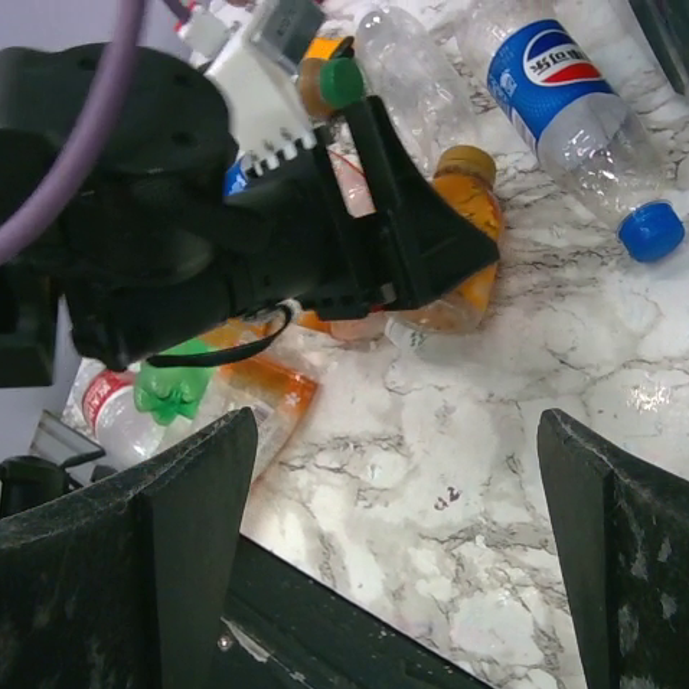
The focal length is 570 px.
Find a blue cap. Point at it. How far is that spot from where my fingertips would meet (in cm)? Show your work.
Where the fingertips would meet: at (394, 424), depth ≈ 14.9 cm
Blue cap: at (650, 231), depth ≈ 29.5 cm
Forward = object depth − fingertip depth = 29.5 − 14.9 = 14.6 cm
Right of the fingertips ≈ 12.8 cm
Down from the fingertips ≈ -8.2 cm
Total distance = √(forward² + right² + down²) = √(14.6² + 12.8² + (-8.2)²) = 21.1 cm
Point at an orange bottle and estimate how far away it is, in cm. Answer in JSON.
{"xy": [464, 173], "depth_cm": 35.4}
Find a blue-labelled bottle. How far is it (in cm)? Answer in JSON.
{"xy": [590, 143], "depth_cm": 31.6}
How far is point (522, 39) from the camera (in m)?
0.352
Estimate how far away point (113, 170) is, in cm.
16.1
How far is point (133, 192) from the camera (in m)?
0.169
